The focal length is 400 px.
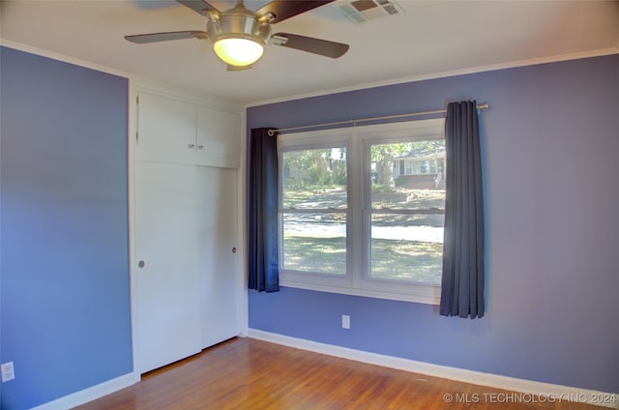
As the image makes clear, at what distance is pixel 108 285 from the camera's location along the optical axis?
307 cm

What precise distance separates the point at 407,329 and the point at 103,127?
9.57 ft

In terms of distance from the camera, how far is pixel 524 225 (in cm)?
297

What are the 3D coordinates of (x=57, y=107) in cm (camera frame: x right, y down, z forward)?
(-174, -67, 278)

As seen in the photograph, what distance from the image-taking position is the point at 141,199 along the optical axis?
331 cm

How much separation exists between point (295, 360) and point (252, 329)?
0.77 m

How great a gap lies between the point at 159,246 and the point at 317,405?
183 cm

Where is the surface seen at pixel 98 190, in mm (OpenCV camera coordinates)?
(-1582, -112, 3010)

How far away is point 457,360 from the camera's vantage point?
3191 mm

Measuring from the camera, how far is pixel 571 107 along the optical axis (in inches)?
112

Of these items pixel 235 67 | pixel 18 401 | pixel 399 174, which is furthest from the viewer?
pixel 399 174

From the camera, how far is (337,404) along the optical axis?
2.86m

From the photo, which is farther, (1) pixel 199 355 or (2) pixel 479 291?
(1) pixel 199 355

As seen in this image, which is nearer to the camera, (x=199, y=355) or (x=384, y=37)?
(x=384, y=37)

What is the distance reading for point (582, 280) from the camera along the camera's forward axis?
9.18 feet

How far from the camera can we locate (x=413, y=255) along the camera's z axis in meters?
3.42

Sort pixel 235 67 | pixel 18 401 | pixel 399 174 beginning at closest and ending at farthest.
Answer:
pixel 235 67, pixel 18 401, pixel 399 174

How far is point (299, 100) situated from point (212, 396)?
271cm

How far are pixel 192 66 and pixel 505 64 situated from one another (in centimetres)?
233

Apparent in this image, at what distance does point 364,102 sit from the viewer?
3604 mm

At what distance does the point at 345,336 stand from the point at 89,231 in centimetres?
232

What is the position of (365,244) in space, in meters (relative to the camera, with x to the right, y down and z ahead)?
(0.50, 0.35, 3.61)

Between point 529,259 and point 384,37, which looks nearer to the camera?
point 384,37
